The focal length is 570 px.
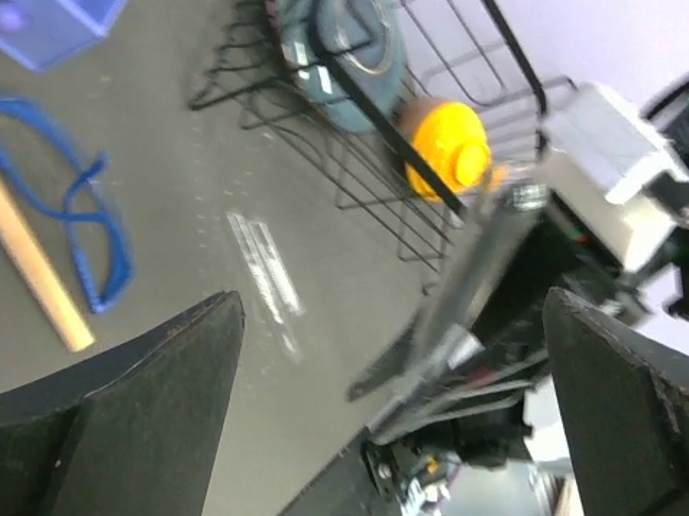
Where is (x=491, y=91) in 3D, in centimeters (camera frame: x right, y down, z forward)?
(21.0, -23.7, 78.3)

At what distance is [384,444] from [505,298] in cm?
39.8

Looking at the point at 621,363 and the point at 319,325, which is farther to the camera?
the point at 319,325

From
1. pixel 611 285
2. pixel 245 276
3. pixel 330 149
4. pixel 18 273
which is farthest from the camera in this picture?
pixel 330 149

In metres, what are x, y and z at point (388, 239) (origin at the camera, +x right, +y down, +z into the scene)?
(0.054, -0.023, 0.682)

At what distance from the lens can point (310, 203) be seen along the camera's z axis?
57.8 centimetres

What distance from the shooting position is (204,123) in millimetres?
484

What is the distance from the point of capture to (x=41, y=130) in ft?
1.230

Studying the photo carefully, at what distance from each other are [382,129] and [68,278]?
239mm

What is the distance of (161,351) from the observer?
0.337 feet

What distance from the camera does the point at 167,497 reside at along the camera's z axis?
105 millimetres

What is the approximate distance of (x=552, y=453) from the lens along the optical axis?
53.5 cm

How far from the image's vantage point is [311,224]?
57.6 cm

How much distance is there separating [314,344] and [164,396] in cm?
45.5

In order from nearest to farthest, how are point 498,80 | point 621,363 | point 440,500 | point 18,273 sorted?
point 621,363 → point 18,273 → point 440,500 → point 498,80

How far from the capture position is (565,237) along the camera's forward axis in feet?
0.744

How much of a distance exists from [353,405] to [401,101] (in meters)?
0.379

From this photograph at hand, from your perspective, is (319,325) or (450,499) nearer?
(319,325)

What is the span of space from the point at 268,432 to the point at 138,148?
257 millimetres

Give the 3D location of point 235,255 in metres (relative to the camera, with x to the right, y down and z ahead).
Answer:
(-0.092, -0.003, 0.491)

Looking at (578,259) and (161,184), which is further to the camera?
(161,184)

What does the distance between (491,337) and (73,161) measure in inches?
11.77

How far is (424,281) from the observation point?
734 millimetres
